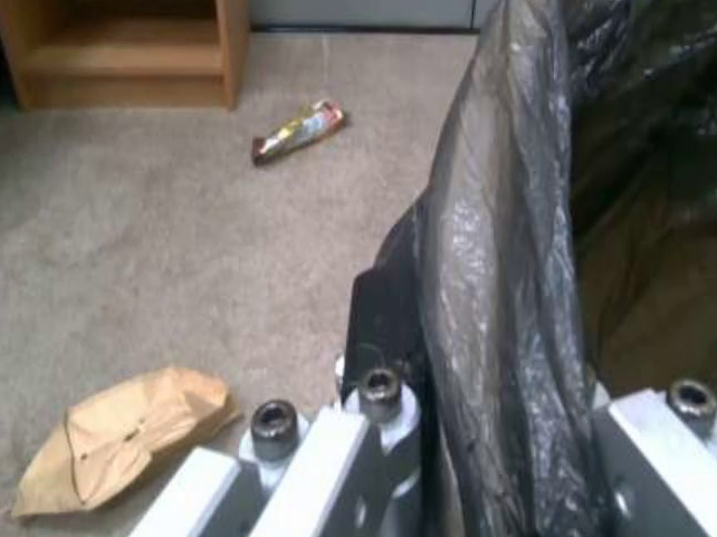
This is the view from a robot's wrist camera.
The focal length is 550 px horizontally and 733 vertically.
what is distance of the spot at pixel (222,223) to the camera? 82.8 cm.
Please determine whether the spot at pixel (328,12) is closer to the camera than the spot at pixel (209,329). Nope.
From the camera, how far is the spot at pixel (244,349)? 68.3 cm.
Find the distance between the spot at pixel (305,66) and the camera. 116.1 cm.
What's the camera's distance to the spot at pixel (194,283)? 74.9 cm.
